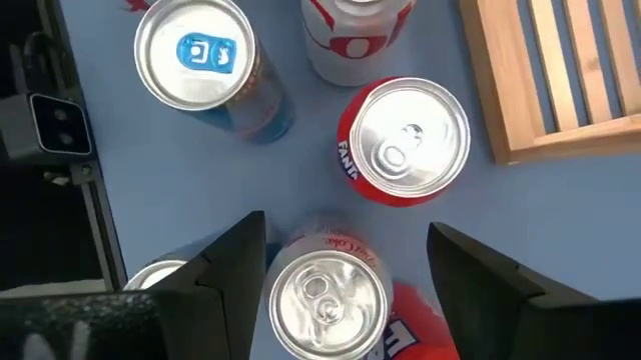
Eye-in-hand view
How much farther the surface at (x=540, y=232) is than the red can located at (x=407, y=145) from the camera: 11.9 cm.
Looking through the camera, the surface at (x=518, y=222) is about 26.6 cm away.
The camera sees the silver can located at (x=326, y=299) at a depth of 14.6 cm.
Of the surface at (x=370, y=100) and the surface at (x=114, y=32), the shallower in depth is the surface at (x=370, y=100).
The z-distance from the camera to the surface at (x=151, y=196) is 27.2 cm.
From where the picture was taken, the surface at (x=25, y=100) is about 21.8 cm away.
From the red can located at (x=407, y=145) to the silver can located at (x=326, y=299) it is 7.9 cm.
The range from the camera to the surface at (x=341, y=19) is 15.7 cm.
